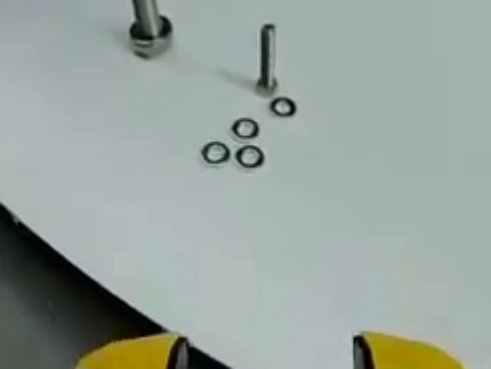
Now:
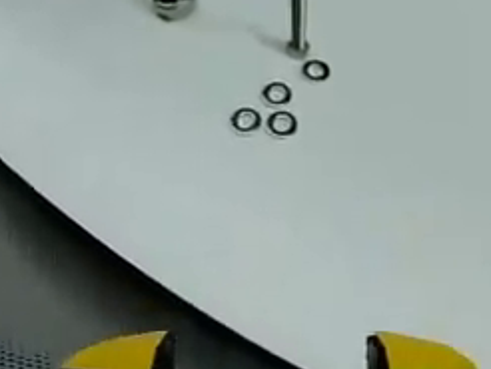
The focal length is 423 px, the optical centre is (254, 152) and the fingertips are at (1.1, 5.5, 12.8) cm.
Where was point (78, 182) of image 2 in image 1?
[55, 210]
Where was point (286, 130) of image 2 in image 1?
[254, 163]
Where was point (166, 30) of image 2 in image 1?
[143, 67]
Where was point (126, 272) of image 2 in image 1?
[102, 296]
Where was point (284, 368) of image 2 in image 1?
out of view
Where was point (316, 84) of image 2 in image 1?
[283, 120]
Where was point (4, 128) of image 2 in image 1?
out of view
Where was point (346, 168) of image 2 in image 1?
[312, 199]
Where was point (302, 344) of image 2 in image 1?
[272, 364]
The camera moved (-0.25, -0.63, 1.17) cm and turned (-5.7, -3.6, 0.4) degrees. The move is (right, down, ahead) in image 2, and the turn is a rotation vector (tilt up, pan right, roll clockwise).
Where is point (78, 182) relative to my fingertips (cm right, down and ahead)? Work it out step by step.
In image 1: (55, 210)
Lens distortion: too large to triangulate
Estimated depth: about 25.7 cm
Right of the camera: about -11.4 cm
Down from the camera: about 2.0 cm
Offset = (right, down, depth) - fingertips = (-11.4, 2.0, 25.7) - (1.1, 5.5, 12.8) = (-12.5, -3.5, 12.9) cm
Between the fingers? no
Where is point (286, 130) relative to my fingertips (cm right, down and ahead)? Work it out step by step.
In image 1: (254, 163)
Lens distortion: small
With the camera's turn undone = (254, 163) rotated by (5.7, 3.6, -0.4) degrees = (281, 121)
Parallax in y = 121 - 130 = -9 px, too small to triangulate
Estimated depth: about 26.4 cm
Right of the camera = (x - centre x) * depth / focal length = (286 - 254) * 26.4 / 423 = 2.0 cm
Down from the camera = (y - centre y) * depth / focal length = (130 - 152) * 26.4 / 423 = -1.4 cm
Offset = (right, down, depth) - fingertips = (2.0, -1.4, 26.4) - (1.1, 5.5, 12.8) = (0.9, -6.9, 13.6) cm
Between the fingers? no
